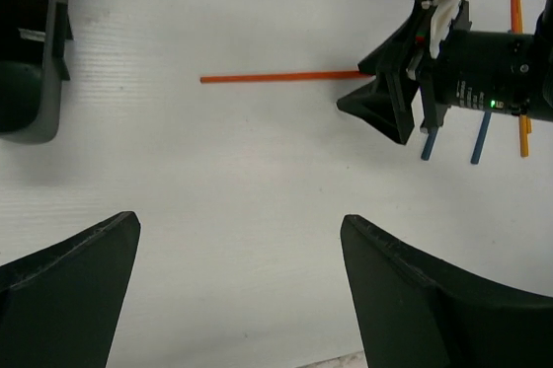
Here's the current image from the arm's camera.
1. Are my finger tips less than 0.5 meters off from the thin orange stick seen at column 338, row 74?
Yes.
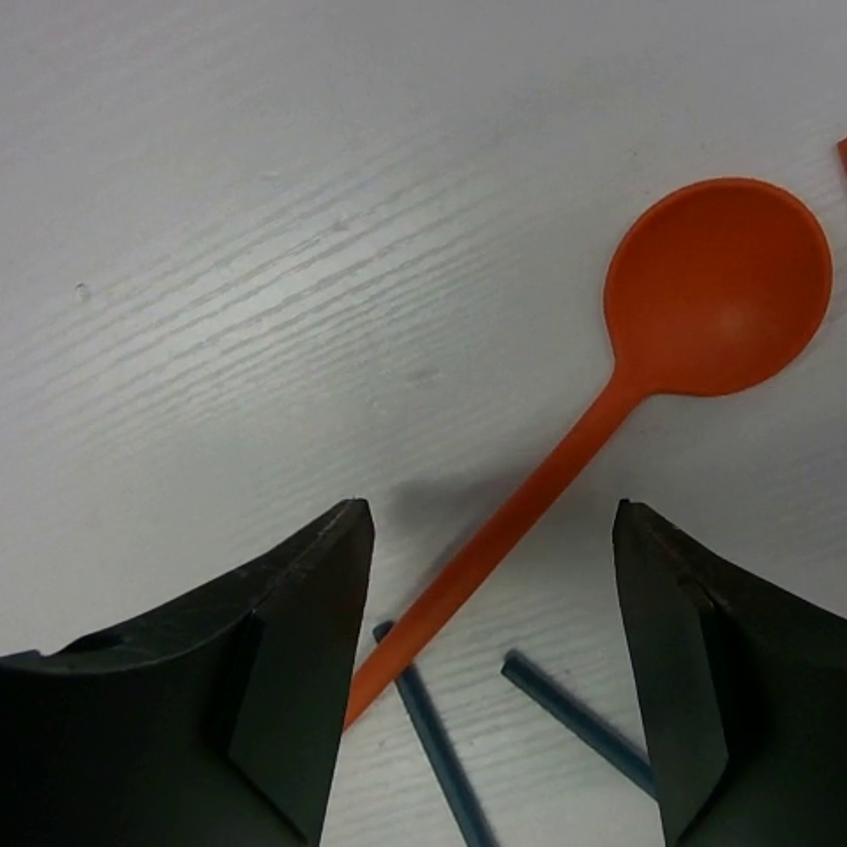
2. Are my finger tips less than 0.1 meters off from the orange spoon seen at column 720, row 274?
Yes.
